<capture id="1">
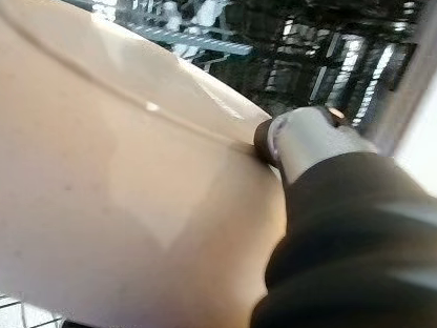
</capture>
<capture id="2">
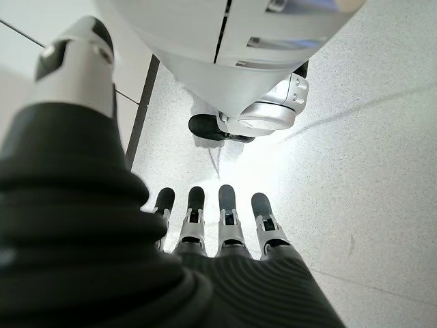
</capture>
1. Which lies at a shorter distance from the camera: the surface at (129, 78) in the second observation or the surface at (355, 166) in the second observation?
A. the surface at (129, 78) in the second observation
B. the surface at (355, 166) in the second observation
A.
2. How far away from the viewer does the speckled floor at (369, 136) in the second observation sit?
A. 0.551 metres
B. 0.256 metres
A.
